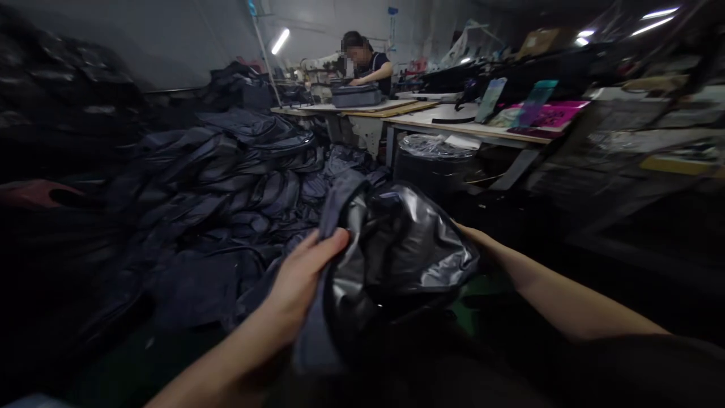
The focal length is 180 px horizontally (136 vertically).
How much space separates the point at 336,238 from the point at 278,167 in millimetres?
1200

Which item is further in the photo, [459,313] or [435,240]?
[459,313]

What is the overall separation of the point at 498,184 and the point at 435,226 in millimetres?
785

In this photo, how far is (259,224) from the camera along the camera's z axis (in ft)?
3.442

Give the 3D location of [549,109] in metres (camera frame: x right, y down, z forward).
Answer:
(0.752, -0.529, 0.734)

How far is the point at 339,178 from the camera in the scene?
22.7cm

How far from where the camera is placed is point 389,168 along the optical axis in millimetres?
1312

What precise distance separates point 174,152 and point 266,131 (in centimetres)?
50.9

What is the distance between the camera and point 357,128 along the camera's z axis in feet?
4.174

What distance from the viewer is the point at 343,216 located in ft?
0.612

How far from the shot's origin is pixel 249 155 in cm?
106.1

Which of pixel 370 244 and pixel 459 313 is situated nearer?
pixel 370 244

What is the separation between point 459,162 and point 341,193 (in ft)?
2.648

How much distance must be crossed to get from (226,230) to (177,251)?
0.990ft

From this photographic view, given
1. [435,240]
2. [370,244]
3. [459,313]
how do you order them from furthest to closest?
[459,313], [370,244], [435,240]

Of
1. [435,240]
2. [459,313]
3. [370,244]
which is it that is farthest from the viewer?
[459,313]

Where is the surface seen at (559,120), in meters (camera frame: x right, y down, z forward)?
(0.755, -0.448, 0.702)

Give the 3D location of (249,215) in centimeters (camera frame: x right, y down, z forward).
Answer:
(-69.8, 7.6, 105.9)

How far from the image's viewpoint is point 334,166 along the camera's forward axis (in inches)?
48.09

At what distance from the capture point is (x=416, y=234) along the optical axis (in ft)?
1.139

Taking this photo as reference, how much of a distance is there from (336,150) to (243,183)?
2.204 ft

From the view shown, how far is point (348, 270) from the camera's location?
0.537 ft
